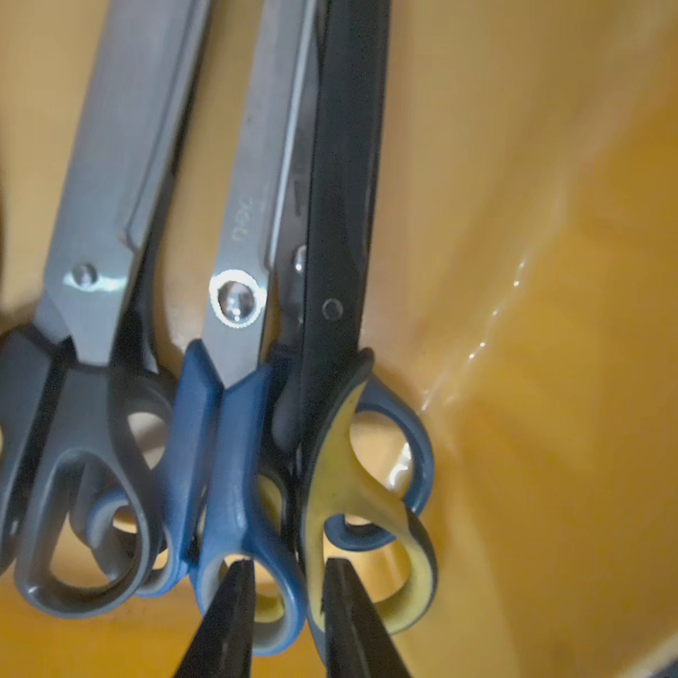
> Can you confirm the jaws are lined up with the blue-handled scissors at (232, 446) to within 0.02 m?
no
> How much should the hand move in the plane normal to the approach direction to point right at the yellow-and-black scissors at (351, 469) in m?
0.013 m to the right; 0.020 m up
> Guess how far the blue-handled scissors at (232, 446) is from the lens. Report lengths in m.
~0.087 m
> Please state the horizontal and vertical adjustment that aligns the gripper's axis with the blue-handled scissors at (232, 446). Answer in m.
0.015 m to the left; 0.030 m up
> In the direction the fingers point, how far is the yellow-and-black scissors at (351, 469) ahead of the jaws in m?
~0.010 m
